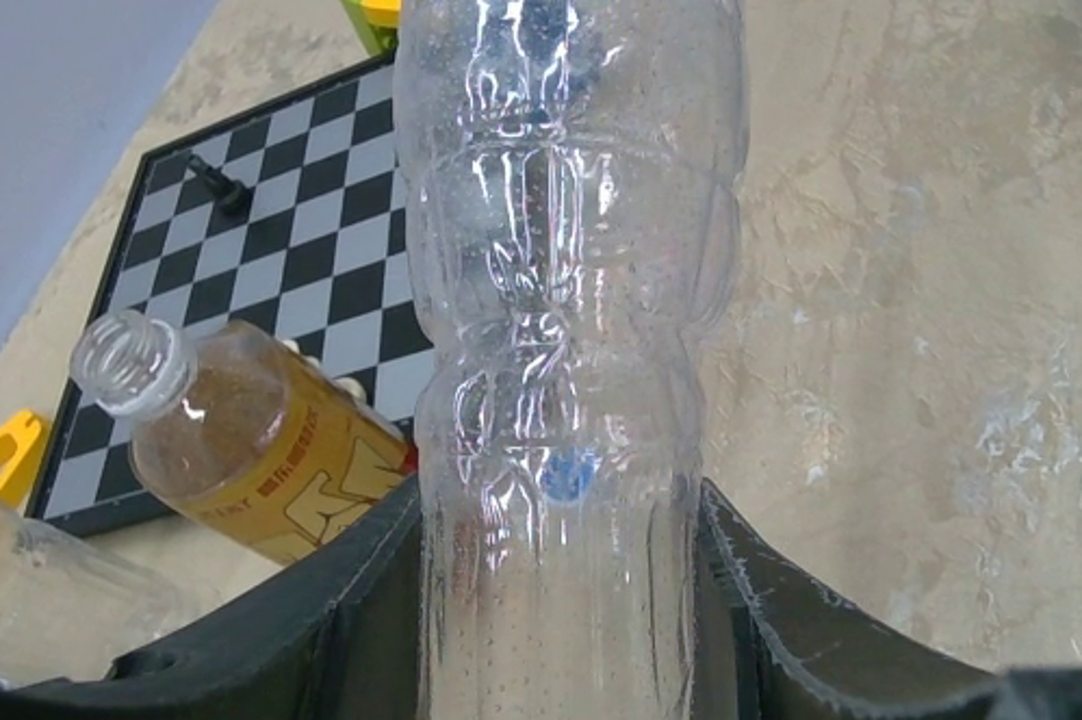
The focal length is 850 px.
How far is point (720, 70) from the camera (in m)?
0.127
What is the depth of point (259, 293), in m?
0.495
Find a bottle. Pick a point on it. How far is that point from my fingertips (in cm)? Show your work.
Where the fingertips would meet: pixel (561, 498), depth ≈ 14.8 cm
Bottle: pixel (250, 443), depth ≈ 26.0 cm
Ahead = object depth - fingertip depth = 26.0 - 14.8 = 11.2 cm
Right of the fingertips ≈ -10.2 cm
Down from the fingertips ≈ 0.2 cm
Total distance = √(ahead² + right² + down²) = √(11.2² + (-10.2)² + 0.2²) = 15.1 cm
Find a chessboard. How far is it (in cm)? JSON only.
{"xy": [306, 263], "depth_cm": 49.3}
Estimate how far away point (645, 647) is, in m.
0.102
